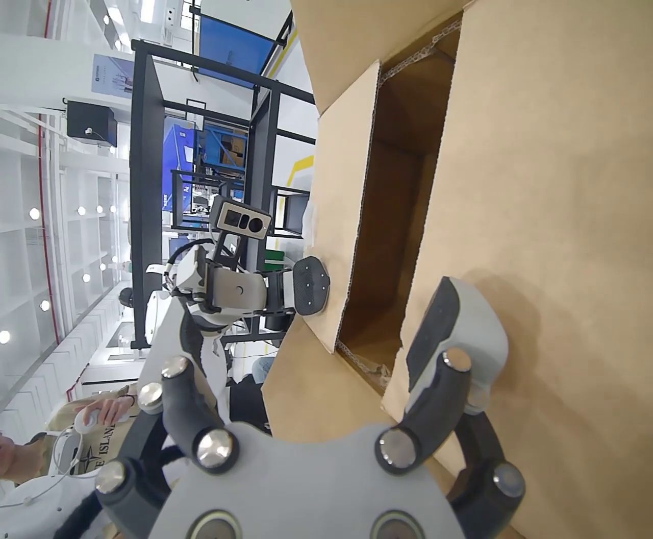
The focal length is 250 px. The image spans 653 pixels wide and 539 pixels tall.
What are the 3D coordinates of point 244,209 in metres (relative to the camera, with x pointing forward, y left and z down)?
(0.287, 0.088, -0.073)

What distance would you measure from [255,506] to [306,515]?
0.036 ft

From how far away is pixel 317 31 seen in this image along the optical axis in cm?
21.6

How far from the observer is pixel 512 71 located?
9.9 centimetres

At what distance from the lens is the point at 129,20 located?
11.290ft

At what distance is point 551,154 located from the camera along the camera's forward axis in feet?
0.293

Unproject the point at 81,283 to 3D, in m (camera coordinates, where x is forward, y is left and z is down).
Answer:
(4.698, 4.705, 0.178)

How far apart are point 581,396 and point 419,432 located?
7.2 centimetres

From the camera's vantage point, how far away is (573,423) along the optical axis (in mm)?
83

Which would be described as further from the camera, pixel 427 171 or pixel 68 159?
pixel 68 159

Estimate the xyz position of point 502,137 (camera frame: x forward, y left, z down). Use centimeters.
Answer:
(10.5, -8.3, -6.2)

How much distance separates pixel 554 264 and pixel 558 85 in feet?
0.231

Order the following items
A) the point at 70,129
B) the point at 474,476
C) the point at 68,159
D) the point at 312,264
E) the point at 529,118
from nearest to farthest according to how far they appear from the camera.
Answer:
the point at 474,476 → the point at 529,118 → the point at 312,264 → the point at 70,129 → the point at 68,159

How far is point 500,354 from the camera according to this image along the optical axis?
7.5 cm

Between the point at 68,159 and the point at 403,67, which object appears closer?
the point at 403,67

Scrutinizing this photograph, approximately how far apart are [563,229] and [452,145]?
70 mm

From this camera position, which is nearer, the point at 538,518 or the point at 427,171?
the point at 538,518

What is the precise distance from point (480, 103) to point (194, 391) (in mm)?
172

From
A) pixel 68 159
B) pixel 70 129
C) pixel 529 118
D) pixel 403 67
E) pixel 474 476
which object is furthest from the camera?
pixel 68 159

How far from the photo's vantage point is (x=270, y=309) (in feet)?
0.854

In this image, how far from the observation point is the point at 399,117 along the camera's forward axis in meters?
0.230

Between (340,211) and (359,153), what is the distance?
5.2 centimetres

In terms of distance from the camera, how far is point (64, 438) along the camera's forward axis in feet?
2.268
